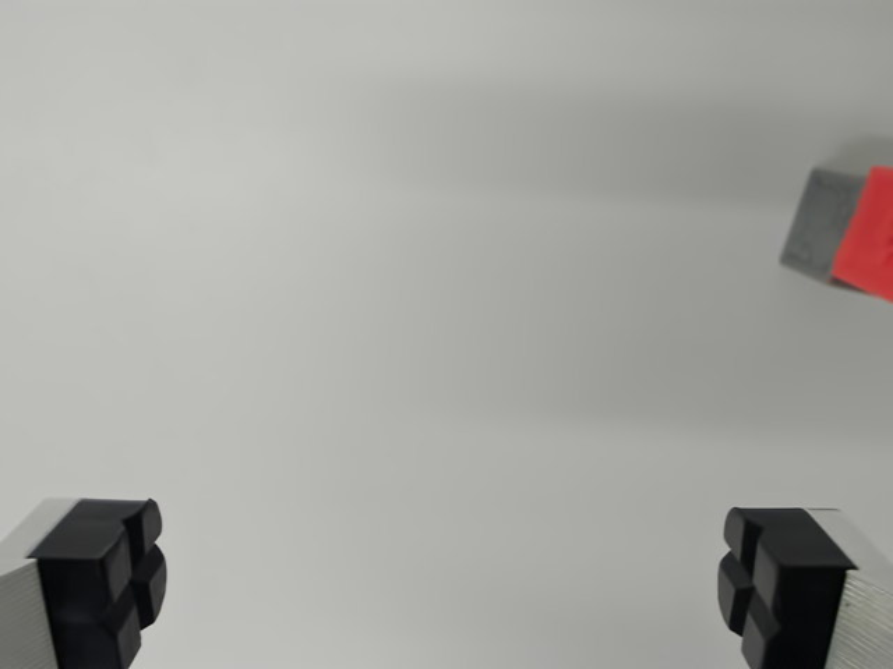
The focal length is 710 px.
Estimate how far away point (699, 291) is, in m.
0.41
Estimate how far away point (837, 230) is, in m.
0.36
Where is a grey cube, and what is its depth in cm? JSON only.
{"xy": [832, 194], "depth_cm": 36.7}
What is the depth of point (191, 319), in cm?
40.9
